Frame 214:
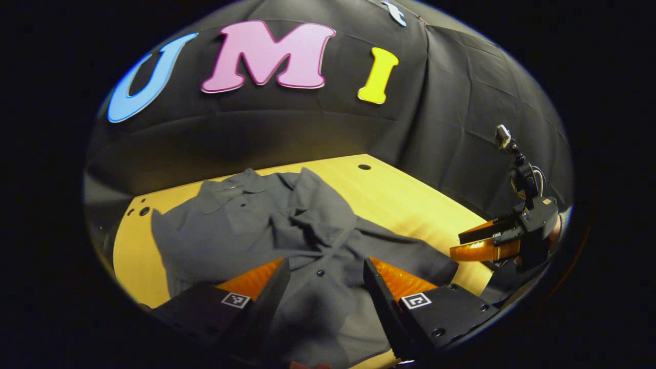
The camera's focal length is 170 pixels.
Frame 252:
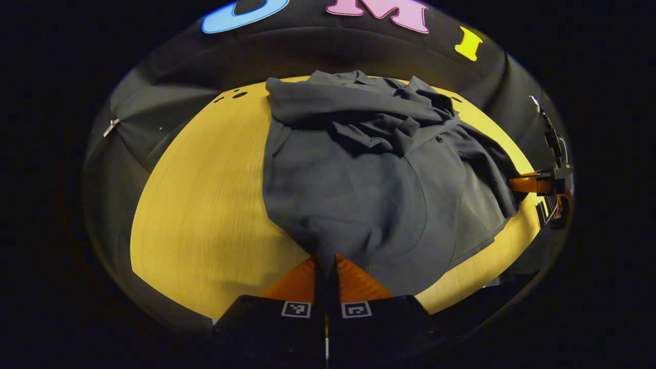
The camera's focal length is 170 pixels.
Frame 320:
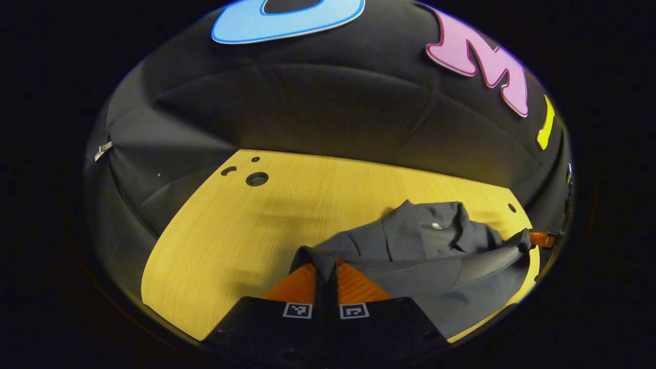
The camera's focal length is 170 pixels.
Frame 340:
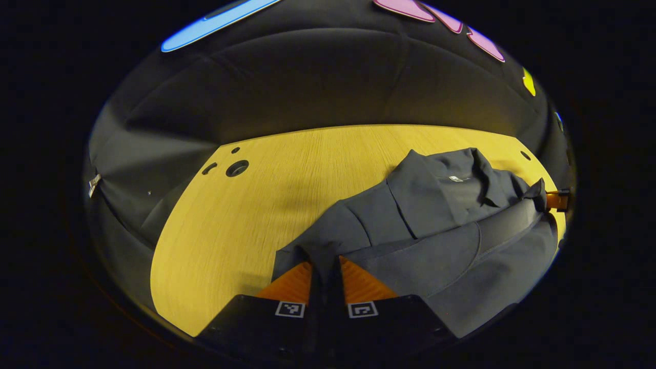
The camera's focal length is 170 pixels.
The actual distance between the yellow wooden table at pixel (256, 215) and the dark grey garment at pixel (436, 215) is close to 22.8 centimetres.
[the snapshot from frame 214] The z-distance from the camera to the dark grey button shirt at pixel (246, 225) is 29.5 centimetres.
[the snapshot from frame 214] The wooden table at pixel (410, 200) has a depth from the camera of 42.7 centimetres.
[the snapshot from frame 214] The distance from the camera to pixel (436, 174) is 69.9 centimetres.
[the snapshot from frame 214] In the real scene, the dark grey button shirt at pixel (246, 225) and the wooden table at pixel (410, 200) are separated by 42.2 centimetres, point to point.
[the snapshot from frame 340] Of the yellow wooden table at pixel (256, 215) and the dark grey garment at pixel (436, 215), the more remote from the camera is the yellow wooden table.
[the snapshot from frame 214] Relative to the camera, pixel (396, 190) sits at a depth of 47.3 centimetres.
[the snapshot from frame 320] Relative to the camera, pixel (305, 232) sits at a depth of 25.0 centimetres.
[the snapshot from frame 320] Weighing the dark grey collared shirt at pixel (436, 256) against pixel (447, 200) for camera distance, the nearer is the dark grey collared shirt at pixel (436, 256).
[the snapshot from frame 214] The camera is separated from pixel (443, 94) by 45.8 centimetres.
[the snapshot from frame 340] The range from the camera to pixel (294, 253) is 14.7 centimetres.
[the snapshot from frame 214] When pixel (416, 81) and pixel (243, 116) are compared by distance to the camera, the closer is pixel (243, 116).
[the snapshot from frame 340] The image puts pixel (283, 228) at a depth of 18.6 centimetres.
